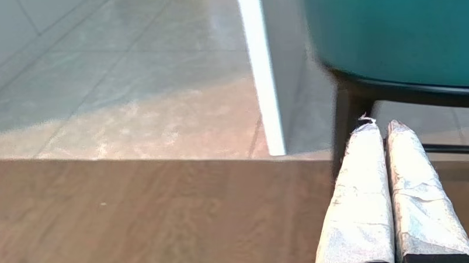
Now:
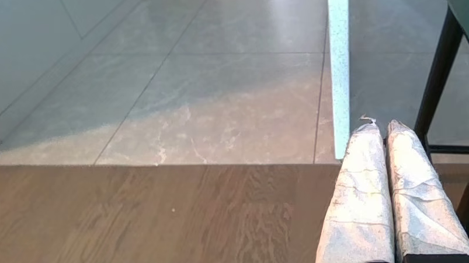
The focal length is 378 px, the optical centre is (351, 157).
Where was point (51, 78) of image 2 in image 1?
[4, 74]
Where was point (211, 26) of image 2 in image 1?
[173, 24]
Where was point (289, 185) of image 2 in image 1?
[221, 180]
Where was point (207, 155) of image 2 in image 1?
[146, 151]
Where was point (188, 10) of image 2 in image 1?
[154, 8]
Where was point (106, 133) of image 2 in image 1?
[51, 128]
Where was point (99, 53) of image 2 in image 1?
[58, 50]
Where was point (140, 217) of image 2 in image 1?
[69, 211]
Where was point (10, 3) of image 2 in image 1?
out of view
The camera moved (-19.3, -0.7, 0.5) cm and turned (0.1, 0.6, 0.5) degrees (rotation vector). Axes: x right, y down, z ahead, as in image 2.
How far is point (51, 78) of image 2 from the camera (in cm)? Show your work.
Match in image 1: (4, 74)
Lens distortion: too large to triangulate
Estimated depth ≈ 124.8 cm
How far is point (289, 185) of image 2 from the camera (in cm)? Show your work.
Match in image 1: (221, 180)
Lens distortion: small
With the camera's turn undone = (221, 180) rotated by (-0.1, -0.6, -0.5) degrees = (217, 182)
Parallax in x = 217 − 289 = -72 px
Pixels from centre = 217 − 351 = -134 px
Depth = (focal length × move right − pixels from centre × move ahead) / parallax = (378 × (-19.3) − (-134) × 0.5) / (-72) = (-7295.4 − (-67)) / (-72) = -7228.4 / (-72) = 100.4 cm
